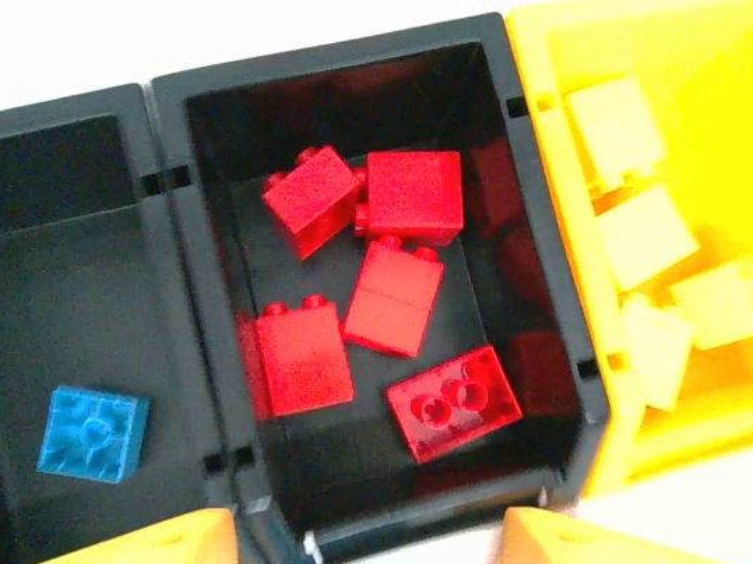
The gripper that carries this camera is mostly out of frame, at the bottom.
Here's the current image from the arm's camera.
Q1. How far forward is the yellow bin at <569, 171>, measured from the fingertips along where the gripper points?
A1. about 11.4 cm

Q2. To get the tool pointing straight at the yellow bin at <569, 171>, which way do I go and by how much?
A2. 6.6 cm to the right / 4.1 cm up

